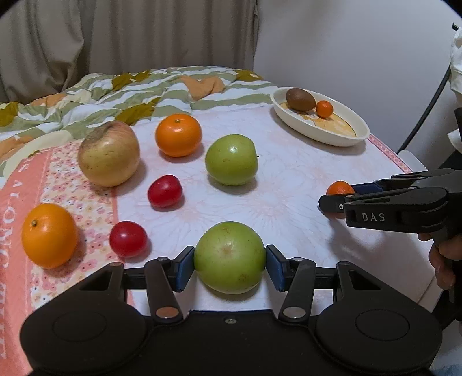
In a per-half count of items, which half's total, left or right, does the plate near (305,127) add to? right
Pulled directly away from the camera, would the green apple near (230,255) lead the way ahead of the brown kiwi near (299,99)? no
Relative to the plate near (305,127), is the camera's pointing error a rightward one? no
